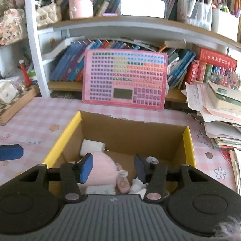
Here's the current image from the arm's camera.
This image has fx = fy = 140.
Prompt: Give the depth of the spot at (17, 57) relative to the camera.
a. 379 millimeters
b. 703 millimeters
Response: b.

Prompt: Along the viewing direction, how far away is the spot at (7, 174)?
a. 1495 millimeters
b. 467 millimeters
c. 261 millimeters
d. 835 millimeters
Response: c.

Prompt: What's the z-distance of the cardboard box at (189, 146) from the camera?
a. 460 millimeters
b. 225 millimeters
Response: b.

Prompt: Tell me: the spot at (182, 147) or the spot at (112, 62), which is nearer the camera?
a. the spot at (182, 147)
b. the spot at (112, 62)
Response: a.

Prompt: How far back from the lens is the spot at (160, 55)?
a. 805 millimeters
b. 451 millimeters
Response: b.

